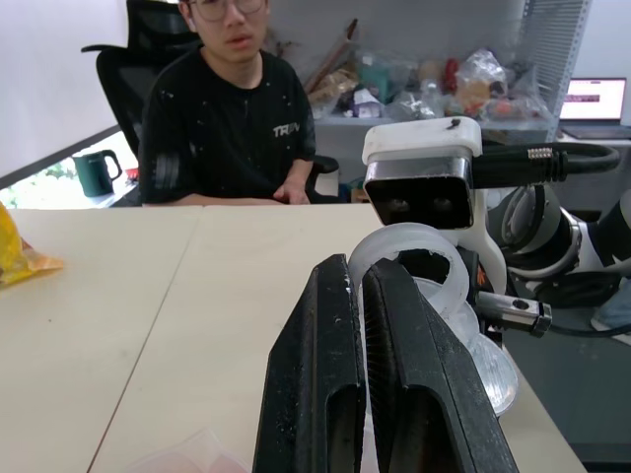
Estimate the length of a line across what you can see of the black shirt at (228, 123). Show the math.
Actual size ≈ 40.4 cm
Opposite edges: (143, 127), (311, 120)
Size in the image = sqrt((311 - 143)^2 + (127 - 120)^2) = 168 px
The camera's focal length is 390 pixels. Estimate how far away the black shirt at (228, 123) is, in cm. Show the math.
Depth = focal length * actual size / size in the image = 390 * 40.4 / 168 = 93.8 cm
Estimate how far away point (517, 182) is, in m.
0.159
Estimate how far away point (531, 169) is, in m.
0.155
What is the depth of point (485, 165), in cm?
15.5
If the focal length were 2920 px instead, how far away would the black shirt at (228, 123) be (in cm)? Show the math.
Depth = focal length * actual size / size in the image = 2920 * 40.4 / 168 = 702.2 cm
